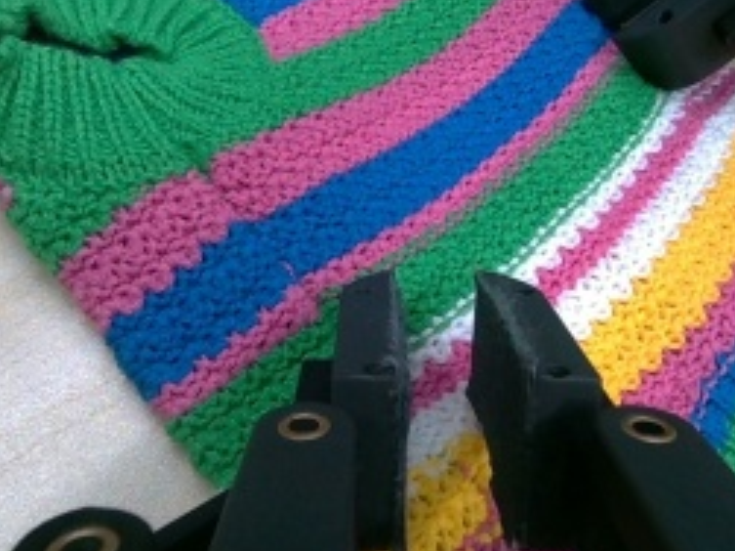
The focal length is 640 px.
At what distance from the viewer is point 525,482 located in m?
0.073

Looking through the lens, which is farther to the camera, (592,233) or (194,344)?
(592,233)

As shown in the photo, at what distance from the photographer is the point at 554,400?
0.070 meters

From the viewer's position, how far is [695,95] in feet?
0.510

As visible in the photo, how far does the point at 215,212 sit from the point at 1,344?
0.136ft

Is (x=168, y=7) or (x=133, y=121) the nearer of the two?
(x=133, y=121)

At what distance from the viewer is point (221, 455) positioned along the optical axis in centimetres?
9.4

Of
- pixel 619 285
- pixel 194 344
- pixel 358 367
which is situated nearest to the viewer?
pixel 358 367

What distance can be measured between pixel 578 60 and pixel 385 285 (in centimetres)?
9.2

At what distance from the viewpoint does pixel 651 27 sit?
141 mm

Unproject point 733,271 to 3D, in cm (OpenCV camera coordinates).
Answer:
(7.7, -0.1, 13.1)

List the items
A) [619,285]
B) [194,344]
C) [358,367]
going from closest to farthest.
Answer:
[358,367] < [194,344] < [619,285]

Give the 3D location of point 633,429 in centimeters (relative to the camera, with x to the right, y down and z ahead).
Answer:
(2.9, 1.7, 6.7)

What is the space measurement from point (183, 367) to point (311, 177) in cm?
4.3

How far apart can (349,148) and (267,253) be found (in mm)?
29

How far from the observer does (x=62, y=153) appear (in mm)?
109

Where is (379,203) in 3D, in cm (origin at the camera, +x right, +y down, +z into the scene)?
(0.2, -1.4, 12.3)

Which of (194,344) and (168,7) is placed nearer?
(194,344)

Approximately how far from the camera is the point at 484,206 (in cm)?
13.0

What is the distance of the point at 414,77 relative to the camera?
141mm

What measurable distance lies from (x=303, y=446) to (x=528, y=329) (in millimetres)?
33

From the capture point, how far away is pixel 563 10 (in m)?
0.156

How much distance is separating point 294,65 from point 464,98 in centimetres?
3.8
